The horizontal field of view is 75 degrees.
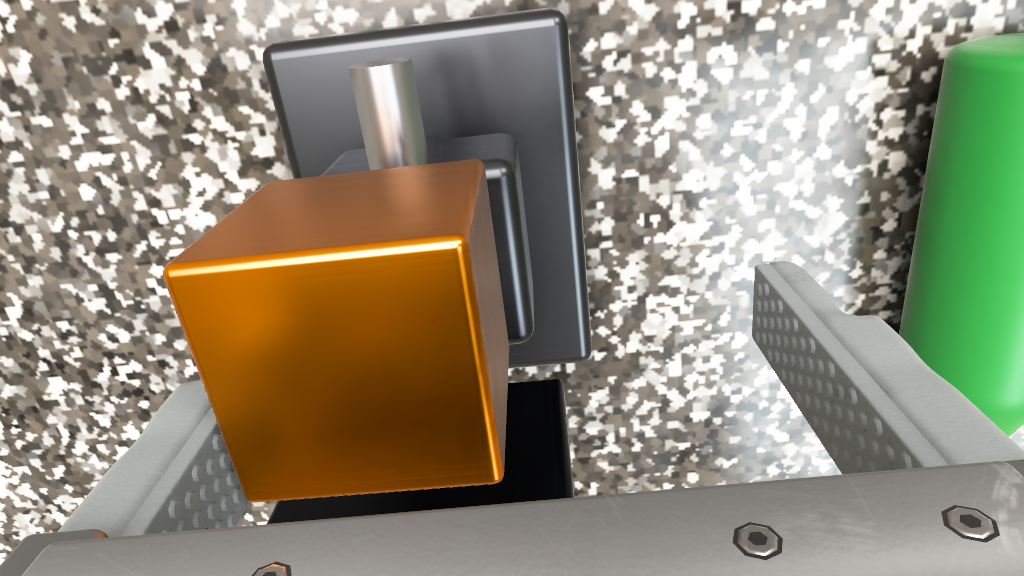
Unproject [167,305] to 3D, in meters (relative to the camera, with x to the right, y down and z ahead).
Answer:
(-0.141, 0.007, 0.272)

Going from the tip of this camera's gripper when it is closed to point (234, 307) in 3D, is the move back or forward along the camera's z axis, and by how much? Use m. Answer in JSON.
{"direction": "back", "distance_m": 0.055}

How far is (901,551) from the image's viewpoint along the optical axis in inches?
2.51

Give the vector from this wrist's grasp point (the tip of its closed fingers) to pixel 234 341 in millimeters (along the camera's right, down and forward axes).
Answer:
(-49, 0, -53)

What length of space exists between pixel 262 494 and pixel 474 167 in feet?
0.251

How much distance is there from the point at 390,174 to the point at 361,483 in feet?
0.208

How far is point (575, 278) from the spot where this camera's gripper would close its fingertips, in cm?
8.4

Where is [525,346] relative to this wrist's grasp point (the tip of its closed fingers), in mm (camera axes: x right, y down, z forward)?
(3, 14, 93)

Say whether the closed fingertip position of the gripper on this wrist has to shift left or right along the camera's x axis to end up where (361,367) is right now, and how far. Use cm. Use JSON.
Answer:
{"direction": "left", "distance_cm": 2.8}

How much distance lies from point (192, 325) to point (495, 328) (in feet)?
0.181

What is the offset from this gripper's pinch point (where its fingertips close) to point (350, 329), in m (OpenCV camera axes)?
(-0.029, -0.002, -0.054)

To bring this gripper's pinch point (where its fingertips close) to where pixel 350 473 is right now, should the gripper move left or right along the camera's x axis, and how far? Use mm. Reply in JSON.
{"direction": "left", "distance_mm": 32}

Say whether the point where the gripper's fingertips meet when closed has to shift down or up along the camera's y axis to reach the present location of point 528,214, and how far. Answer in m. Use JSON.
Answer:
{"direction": "up", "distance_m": 0.035}

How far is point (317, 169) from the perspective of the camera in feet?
0.749

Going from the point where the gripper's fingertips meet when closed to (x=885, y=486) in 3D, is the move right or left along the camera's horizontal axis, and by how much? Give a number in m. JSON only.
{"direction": "right", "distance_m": 0.037}

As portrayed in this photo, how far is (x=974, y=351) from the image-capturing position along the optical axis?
224 millimetres

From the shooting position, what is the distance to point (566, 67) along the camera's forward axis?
214mm

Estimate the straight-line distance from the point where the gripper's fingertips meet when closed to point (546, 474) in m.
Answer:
0.038

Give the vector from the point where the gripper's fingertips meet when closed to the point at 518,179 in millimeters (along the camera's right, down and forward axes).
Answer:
(-1, -42, 36)

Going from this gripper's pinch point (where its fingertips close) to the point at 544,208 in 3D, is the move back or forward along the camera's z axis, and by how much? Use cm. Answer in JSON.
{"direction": "forward", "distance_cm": 6.9}
